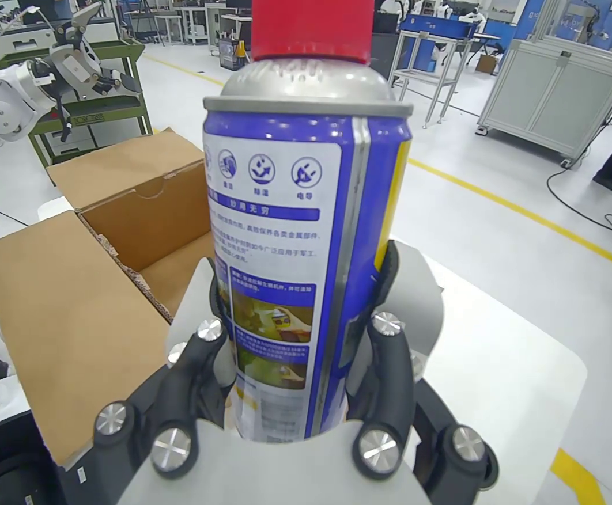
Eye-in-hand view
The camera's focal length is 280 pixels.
The depth of point (x=512, y=471) is 12.4 in.
In camera coordinates, point (x=286, y=333) has a depth of 3.6 in.
From the lens, point (x=181, y=124) is about 99.4 in away.
The straight-line distance between point (x=419, y=304) and point (x=26, y=159) is 111.5 in.
In the depth comparison of point (x=214, y=76) and point (x=419, y=304), the closer one is point (x=419, y=304).
The depth of point (x=271, y=42) is 2.9 in.
The straight-line distance between point (x=286, y=333) and point (x=181, y=124) is 116.8 in.
Point (x=26, y=159) appears at a camera distance of 72.0 in.
